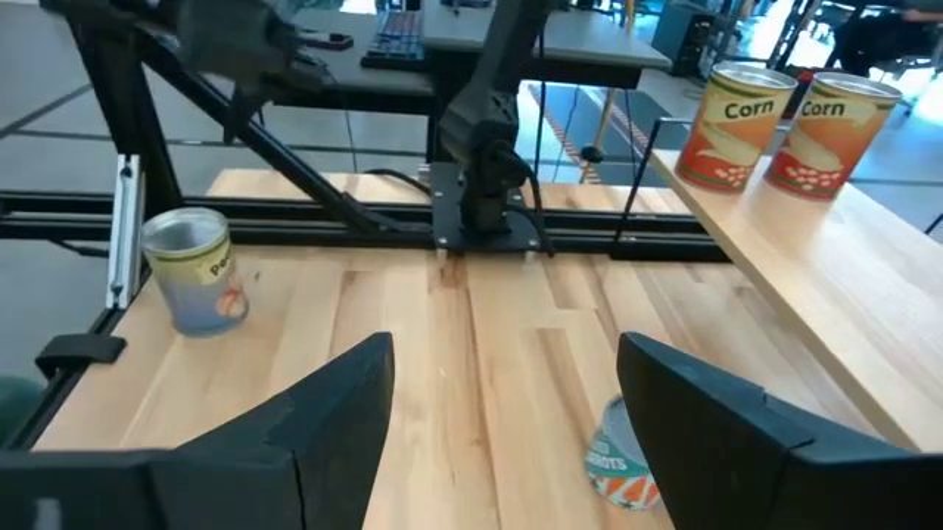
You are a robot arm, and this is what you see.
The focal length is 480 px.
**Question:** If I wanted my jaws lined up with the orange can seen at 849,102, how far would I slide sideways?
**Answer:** right 12.0 inches

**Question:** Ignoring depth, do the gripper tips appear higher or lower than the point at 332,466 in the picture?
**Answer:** higher

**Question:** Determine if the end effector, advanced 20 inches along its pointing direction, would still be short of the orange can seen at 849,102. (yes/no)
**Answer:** no

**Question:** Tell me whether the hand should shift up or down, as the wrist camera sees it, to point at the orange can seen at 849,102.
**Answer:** up

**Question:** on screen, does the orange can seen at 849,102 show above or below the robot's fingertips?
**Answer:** above

